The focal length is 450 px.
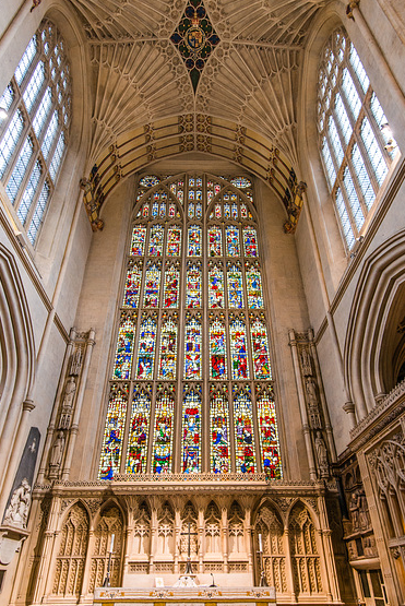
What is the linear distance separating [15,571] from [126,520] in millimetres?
2518

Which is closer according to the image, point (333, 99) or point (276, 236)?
point (333, 99)

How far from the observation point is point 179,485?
10449 mm

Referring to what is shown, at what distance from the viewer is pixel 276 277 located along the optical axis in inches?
596

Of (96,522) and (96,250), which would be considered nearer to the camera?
(96,522)

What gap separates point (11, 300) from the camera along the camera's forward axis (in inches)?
390

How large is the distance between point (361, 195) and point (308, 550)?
8.42 meters

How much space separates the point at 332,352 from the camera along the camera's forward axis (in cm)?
1183

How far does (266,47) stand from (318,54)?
1875mm

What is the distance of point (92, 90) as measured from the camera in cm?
1585

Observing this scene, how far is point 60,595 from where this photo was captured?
9597 mm

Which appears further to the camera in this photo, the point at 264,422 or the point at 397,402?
the point at 264,422

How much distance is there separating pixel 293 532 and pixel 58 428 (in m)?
6.39

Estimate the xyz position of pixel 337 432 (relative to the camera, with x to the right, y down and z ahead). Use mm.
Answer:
(3389, 3257, 11232)

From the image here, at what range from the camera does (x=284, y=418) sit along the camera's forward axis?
491 inches

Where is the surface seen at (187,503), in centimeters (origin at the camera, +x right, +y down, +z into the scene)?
(-36, 477, 1058)

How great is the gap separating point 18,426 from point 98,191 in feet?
30.9

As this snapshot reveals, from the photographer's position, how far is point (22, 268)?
10.5 meters

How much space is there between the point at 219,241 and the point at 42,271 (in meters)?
7.09

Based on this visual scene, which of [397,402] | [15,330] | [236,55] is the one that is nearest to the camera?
[397,402]

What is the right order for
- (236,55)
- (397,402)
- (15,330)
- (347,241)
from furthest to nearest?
(236,55) > (347,241) > (15,330) > (397,402)

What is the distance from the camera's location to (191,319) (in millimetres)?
14919

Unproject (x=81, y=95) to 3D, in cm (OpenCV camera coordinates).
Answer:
(-407, -696, 1541)
